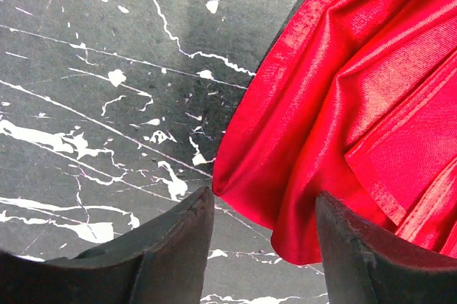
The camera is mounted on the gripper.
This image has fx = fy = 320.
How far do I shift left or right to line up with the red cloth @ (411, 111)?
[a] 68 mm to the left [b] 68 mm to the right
b
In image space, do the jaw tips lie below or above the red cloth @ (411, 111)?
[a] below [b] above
a
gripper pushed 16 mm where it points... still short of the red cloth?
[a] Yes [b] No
a
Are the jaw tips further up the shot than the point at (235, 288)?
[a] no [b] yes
b
